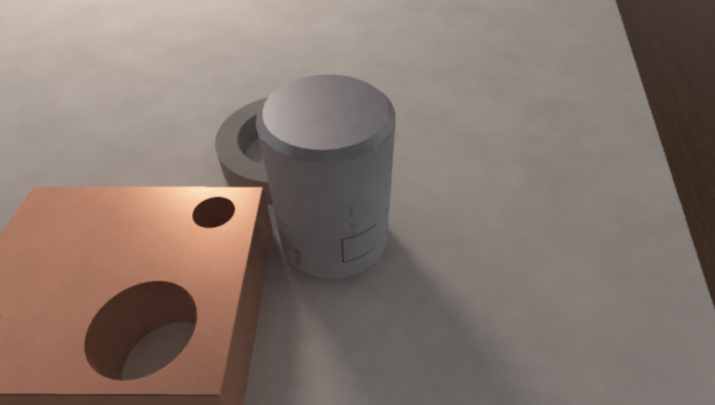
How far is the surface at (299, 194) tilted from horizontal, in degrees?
90
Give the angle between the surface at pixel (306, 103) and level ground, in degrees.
0
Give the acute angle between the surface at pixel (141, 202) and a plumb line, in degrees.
90
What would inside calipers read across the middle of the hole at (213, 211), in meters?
0.026
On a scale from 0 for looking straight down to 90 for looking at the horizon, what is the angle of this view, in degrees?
43
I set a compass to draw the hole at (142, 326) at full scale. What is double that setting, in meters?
0.053
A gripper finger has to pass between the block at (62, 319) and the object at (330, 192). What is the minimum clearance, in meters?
0.007
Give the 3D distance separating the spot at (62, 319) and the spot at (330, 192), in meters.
0.148
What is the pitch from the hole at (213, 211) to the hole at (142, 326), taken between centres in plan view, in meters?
0.078
